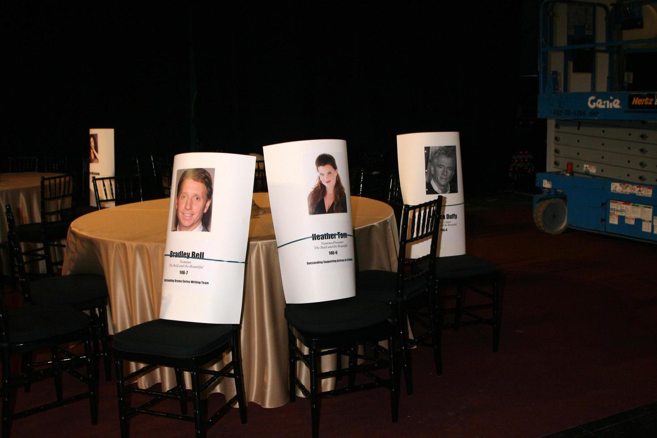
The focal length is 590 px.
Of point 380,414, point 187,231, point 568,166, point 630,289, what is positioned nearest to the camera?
point 187,231

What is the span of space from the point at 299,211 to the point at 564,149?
191 inches

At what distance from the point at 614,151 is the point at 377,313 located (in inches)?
167

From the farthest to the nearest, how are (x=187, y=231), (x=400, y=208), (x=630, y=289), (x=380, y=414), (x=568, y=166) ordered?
(x=568, y=166)
(x=630, y=289)
(x=400, y=208)
(x=380, y=414)
(x=187, y=231)

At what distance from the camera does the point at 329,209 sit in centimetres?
219

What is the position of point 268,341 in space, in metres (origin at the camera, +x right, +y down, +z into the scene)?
(-0.27, 0.55, 2.62)

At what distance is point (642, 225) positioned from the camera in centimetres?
525

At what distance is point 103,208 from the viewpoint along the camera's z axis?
4.30 metres

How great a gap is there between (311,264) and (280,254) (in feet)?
0.47

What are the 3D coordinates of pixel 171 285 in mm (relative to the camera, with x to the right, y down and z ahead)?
(-588, 249, 2203)

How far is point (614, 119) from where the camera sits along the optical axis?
5117 millimetres

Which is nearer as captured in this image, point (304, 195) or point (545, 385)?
point (304, 195)

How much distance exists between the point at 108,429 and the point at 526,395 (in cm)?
188

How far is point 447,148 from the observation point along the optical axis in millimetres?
2953

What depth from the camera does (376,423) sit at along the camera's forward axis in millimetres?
2531

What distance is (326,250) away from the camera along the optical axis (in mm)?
2189

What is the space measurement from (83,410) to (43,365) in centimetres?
59

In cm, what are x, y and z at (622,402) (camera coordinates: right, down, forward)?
(132, 83, 265)

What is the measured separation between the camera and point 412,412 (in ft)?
8.56

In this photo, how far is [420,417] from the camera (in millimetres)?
2566

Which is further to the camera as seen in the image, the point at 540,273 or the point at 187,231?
the point at 540,273

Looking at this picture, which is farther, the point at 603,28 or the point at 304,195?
the point at 603,28

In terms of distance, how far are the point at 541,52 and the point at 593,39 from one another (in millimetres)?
1356
